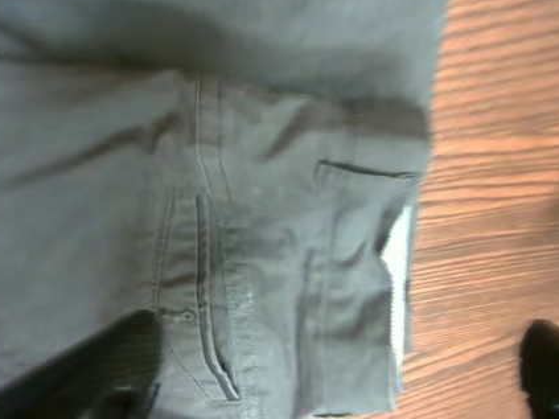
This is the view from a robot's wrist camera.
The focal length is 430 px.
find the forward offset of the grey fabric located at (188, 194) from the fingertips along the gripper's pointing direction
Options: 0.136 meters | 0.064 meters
0.136 meters
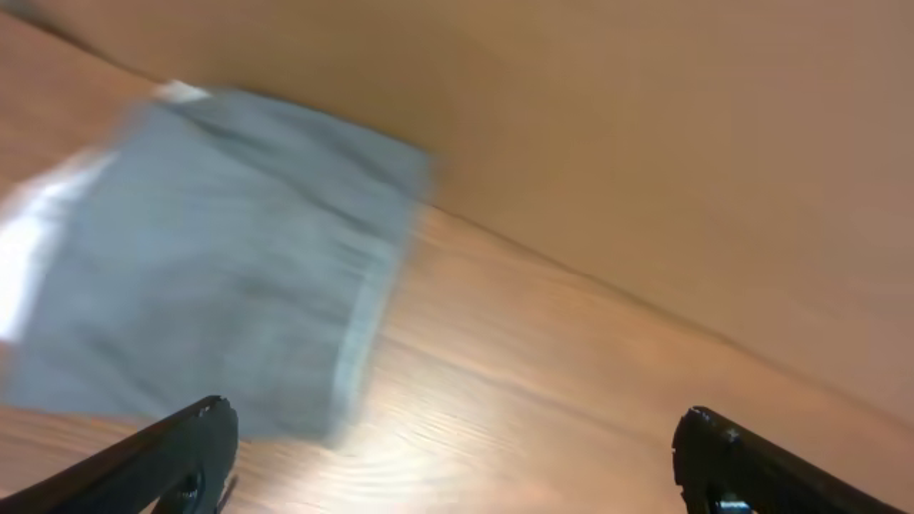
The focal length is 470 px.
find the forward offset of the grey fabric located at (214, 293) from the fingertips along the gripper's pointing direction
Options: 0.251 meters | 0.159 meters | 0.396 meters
0.251 meters
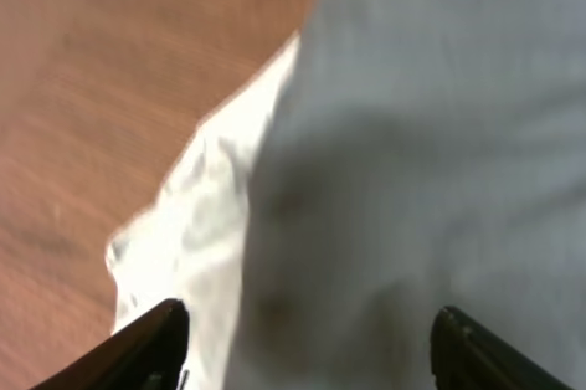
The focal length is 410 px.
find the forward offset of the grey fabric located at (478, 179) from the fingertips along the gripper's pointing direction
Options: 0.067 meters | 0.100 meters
0.100 meters
